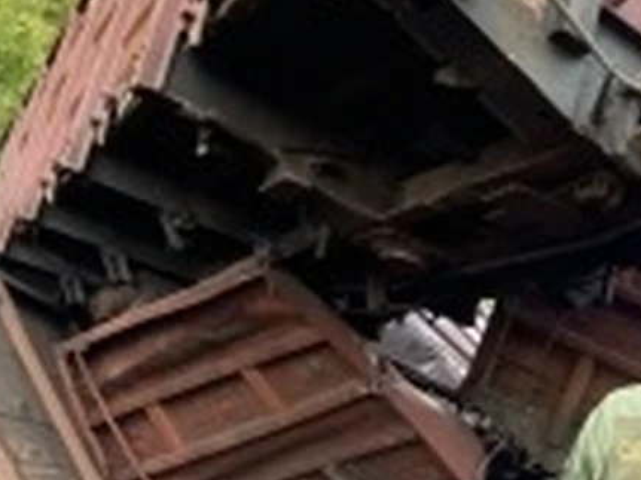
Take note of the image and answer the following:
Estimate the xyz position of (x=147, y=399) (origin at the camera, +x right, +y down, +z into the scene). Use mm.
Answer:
(-862, 794, 6976)

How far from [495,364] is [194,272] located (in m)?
1.75

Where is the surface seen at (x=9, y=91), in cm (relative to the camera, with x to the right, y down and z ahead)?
(-377, -180, 1682)

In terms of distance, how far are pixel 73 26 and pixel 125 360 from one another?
434cm

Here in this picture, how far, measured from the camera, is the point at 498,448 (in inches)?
273

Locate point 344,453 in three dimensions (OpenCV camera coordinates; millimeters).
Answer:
(108, 984, 6459)

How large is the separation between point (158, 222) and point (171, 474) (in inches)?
50.8

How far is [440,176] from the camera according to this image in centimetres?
540

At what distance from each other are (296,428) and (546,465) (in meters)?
1.44

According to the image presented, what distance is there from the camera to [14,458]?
5.66 metres

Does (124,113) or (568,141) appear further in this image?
(124,113)

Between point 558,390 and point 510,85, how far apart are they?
3035mm

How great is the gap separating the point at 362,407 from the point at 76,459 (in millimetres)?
1495

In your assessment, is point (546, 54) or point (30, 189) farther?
point (30, 189)

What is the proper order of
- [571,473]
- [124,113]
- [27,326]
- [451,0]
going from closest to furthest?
[571,473]
[451,0]
[124,113]
[27,326]

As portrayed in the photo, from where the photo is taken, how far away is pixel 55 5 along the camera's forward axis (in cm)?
2822

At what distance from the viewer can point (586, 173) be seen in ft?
16.0

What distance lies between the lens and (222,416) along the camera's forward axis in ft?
22.2

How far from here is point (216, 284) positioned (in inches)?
258

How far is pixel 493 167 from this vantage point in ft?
16.7

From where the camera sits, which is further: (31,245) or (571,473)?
(31,245)

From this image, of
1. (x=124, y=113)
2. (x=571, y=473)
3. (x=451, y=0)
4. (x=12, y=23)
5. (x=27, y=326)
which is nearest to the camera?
(x=571, y=473)

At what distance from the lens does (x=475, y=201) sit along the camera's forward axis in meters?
5.35
